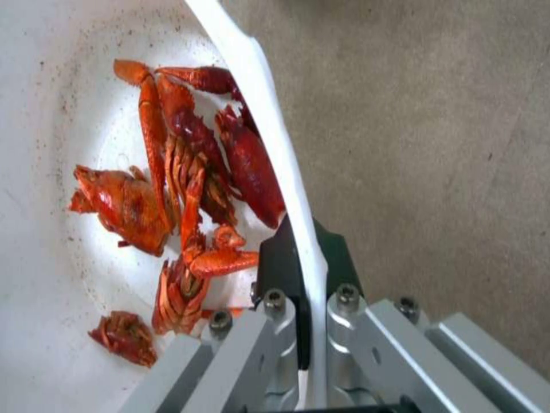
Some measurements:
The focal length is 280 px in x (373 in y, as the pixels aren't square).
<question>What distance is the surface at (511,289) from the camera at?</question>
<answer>59 cm</answer>
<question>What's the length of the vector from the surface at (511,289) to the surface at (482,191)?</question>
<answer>17 cm</answer>
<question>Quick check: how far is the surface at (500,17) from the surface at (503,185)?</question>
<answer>25 cm</answer>
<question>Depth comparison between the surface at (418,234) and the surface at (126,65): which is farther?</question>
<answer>The surface at (418,234)</answer>
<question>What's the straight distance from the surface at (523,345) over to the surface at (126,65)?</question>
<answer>80 cm</answer>
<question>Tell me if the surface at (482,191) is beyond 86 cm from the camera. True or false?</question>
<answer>False</answer>
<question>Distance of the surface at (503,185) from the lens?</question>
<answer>56 cm</answer>
